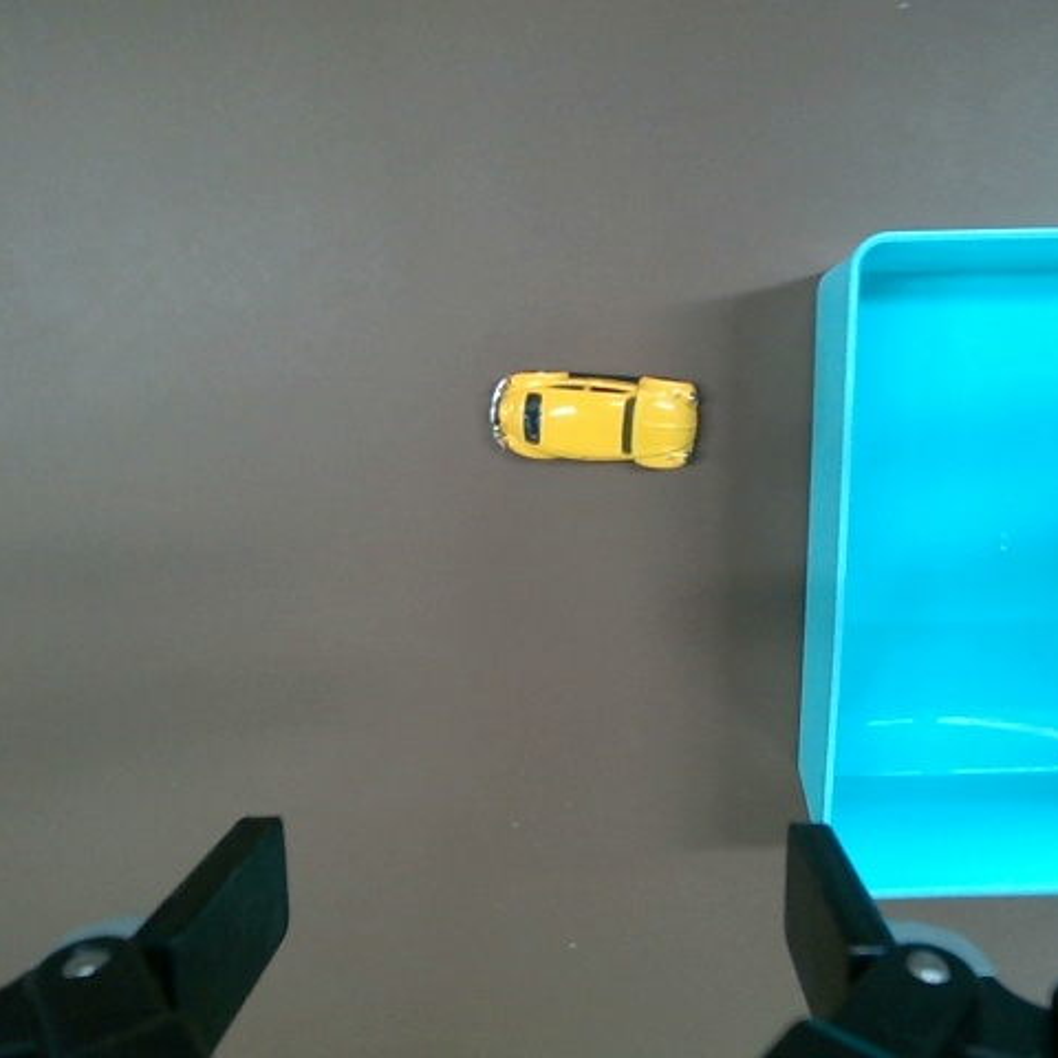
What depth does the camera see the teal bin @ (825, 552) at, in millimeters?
427 mm

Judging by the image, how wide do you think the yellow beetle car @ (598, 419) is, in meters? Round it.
0.04 m

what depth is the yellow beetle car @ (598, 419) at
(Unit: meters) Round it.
0.44 m

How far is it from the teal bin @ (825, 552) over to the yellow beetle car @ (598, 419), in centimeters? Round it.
13 cm

